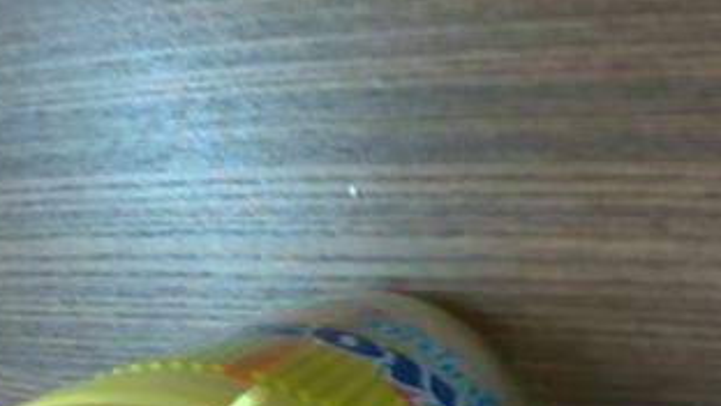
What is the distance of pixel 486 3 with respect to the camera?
0.135 metres

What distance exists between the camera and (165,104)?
0.154 meters

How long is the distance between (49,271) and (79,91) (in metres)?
0.040

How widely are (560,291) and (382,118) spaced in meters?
0.045

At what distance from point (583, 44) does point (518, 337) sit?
0.052 m

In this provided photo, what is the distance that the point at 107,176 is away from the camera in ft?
0.517

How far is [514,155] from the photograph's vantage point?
0.134 m

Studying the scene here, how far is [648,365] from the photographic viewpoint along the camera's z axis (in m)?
0.128

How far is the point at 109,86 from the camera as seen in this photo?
158 mm

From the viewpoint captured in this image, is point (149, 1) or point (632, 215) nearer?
point (632, 215)

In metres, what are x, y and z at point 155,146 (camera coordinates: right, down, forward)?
(-0.043, -0.012, 0.154)

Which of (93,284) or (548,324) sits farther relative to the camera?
(93,284)

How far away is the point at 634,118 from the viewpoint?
5.07 inches

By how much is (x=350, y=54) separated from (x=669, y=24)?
56 millimetres

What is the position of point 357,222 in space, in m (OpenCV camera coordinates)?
(-0.001, 0.004, 0.142)

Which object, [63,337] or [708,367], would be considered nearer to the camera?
[708,367]

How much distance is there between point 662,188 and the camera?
0.127m

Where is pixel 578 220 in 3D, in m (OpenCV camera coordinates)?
(0.038, 0.003, 0.131)

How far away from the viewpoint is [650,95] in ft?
0.420

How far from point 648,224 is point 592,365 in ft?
0.085
